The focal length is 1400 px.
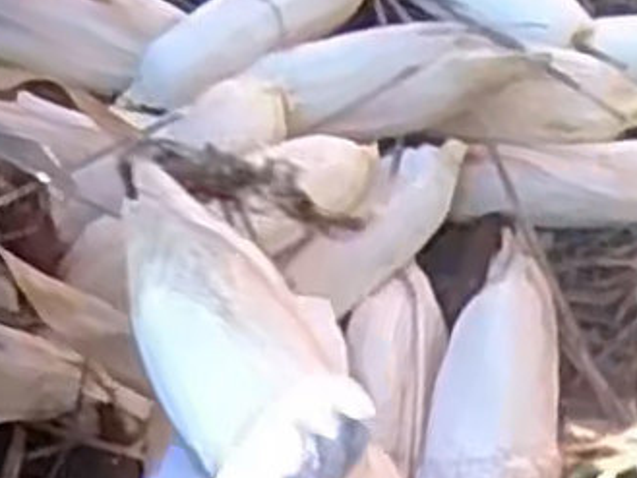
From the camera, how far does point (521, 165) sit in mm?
914

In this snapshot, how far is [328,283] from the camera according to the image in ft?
2.843

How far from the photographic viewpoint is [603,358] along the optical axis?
873mm

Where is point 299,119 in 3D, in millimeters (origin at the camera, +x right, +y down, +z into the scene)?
(-12, -76, 906)

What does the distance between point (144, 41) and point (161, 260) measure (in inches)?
20.51

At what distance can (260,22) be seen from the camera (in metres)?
0.950

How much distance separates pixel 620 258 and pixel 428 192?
13.3 cm

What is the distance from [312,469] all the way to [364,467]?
0.024 m

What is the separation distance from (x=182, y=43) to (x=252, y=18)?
0.162 ft

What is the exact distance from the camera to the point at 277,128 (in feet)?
2.932

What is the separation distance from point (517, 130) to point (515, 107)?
16mm

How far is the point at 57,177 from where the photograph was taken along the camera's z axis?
719mm

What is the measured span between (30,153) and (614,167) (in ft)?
1.312

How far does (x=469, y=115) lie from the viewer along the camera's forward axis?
0.903 metres

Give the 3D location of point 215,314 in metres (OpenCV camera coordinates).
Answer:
(-0.034, 0.025, 0.464)

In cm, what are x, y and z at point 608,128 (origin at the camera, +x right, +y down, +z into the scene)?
(18.8, -7.1, 91.7)

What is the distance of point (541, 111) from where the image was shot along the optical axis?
0.906 metres

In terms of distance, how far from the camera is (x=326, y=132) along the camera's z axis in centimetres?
90.7
